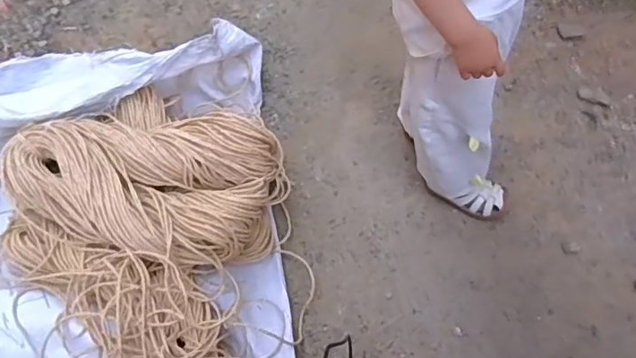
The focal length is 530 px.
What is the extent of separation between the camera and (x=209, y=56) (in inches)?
42.04

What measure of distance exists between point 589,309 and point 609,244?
135 millimetres

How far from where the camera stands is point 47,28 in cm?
130.1

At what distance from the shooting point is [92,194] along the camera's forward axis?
94.2 centimetres

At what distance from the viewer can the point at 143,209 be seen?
0.93 metres

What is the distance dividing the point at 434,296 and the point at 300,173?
0.37 metres

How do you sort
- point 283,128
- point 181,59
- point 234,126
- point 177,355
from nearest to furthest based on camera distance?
point 177,355
point 234,126
point 181,59
point 283,128

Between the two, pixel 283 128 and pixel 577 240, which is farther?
pixel 283 128

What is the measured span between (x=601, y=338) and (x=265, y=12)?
1015 millimetres

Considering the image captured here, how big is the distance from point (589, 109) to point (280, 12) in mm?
743

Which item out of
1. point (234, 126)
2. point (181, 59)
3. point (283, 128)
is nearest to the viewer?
point (234, 126)

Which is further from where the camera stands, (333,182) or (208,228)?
(333,182)

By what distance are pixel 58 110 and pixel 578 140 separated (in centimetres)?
103.1

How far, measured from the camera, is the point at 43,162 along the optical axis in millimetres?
968

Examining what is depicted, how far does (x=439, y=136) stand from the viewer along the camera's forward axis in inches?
33.21

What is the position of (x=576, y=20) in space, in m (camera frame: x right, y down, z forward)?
(0.596, -0.363, 1.200)

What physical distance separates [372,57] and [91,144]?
618 mm

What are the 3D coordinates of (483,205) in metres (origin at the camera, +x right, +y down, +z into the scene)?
(0.317, 0.051, 0.994)

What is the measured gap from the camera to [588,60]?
114.8cm

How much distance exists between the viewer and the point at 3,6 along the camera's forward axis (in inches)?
51.93

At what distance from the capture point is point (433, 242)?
1.01m

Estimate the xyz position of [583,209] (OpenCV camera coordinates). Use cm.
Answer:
(51.7, 6.0, 99.9)

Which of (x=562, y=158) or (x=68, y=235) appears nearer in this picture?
(x=68, y=235)
